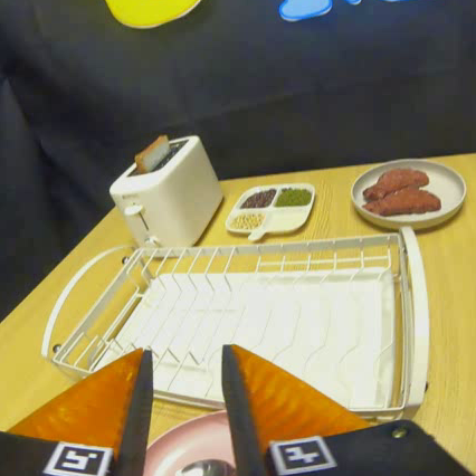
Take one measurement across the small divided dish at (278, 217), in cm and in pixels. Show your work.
Physical size ≈ 16.3 cm
Edges: (230, 211), (312, 206)
Size in the image = √((312 - 230)² + (211 - 206)²) = 82 px
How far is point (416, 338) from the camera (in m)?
0.215
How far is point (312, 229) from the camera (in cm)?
60.3
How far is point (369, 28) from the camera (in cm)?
59.4
